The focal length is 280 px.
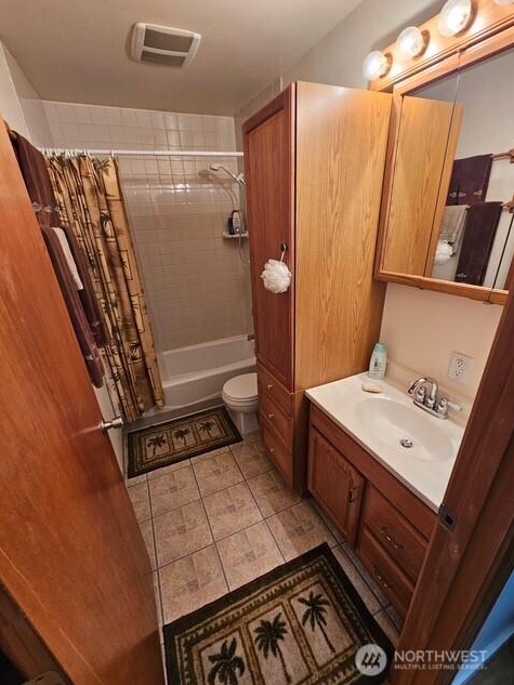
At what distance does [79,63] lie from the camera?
62.9 inches

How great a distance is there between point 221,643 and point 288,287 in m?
1.51

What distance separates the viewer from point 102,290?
2.00 metres

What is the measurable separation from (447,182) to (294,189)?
57 centimetres

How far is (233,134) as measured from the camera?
2.66m

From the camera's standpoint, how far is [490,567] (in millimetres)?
582

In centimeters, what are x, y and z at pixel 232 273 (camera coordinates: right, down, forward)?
(-27, -75, 305)

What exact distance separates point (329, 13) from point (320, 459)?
210 centimetres

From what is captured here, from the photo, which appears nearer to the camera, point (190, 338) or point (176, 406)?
point (176, 406)

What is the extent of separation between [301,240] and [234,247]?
194 centimetres

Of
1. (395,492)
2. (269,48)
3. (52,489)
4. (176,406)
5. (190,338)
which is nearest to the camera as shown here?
(52,489)

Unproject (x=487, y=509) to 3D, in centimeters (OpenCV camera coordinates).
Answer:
(46, 33, 56)

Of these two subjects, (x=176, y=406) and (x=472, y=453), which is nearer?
(x=472, y=453)

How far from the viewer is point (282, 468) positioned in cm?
175

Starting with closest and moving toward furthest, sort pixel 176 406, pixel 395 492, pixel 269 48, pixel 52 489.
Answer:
pixel 52 489
pixel 395 492
pixel 269 48
pixel 176 406

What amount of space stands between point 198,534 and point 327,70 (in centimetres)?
258

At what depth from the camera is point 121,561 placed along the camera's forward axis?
2.77ft

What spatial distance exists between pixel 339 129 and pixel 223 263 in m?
2.01

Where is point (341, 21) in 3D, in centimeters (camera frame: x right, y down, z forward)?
(40, -151, 132)

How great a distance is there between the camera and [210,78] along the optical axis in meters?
1.83

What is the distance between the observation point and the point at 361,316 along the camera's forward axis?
4.74 feet

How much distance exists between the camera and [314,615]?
1.22 metres

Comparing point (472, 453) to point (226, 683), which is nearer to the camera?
point (472, 453)
